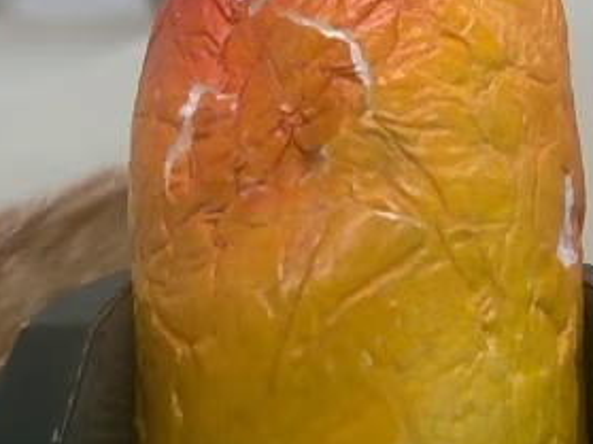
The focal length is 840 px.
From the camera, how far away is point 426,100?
79 millimetres

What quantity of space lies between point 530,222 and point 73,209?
0.589 ft

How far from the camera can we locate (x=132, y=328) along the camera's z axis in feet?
0.280

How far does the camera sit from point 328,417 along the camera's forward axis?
7.2 cm

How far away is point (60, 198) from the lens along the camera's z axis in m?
0.236

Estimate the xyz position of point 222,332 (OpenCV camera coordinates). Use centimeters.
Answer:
(-0.7, 1.0, 7.6)

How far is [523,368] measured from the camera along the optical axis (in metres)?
0.075

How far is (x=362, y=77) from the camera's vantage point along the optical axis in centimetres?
7.9

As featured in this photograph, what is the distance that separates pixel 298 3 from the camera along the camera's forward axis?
0.084 m

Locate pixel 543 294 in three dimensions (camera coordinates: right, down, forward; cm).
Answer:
(2.3, 0.7, 7.8)

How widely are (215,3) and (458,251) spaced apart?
0.119 ft

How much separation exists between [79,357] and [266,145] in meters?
0.026

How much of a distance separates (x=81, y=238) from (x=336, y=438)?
7.24 inches

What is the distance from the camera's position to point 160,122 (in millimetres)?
86

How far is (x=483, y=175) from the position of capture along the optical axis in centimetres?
7.8

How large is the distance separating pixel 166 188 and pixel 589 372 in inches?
1.82

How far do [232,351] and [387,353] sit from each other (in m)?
0.014

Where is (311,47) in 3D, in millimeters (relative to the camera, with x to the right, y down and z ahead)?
(1, -17, 81)
